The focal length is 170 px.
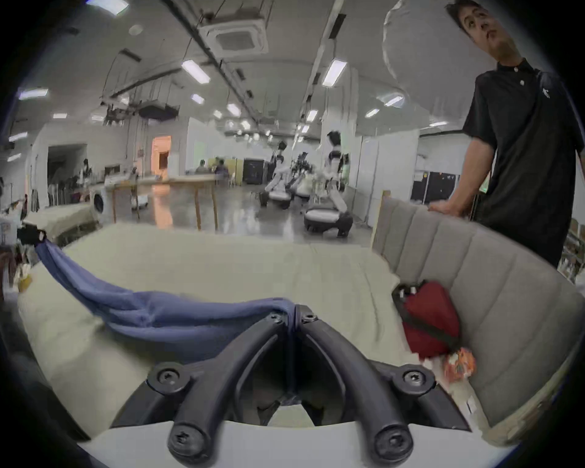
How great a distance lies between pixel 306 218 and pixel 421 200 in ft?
10.32

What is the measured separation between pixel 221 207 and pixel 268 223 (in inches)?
62.96

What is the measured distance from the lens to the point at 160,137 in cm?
519.7

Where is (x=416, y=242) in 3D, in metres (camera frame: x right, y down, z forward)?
(0.500, 0.035, 0.585)

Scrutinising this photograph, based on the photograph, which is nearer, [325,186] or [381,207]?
[381,207]

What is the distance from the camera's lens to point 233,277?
2.036 ft

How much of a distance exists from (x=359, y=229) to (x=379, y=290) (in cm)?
257.0

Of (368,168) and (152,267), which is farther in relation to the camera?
(368,168)

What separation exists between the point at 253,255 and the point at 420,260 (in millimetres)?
721

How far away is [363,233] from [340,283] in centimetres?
238.4

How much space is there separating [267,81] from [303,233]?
7.05 meters

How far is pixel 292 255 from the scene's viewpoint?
848 millimetres

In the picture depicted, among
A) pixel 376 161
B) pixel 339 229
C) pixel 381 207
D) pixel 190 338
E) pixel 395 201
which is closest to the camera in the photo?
pixel 190 338

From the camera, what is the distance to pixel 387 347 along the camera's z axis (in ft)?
1.17

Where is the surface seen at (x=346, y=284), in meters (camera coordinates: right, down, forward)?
(0.212, 0.196, 0.643)

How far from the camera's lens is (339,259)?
2.755 ft

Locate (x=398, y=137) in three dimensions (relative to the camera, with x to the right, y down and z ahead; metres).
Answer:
(1.671, -1.521, 2.132)

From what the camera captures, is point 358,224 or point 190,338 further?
point 358,224

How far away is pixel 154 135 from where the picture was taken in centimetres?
509.5

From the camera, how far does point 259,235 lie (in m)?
2.35

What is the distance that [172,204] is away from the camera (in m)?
3.86

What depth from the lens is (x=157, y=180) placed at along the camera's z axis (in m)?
1.63

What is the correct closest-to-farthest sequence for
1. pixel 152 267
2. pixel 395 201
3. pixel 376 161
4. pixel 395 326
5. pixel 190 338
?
pixel 190 338 → pixel 395 326 → pixel 152 267 → pixel 395 201 → pixel 376 161
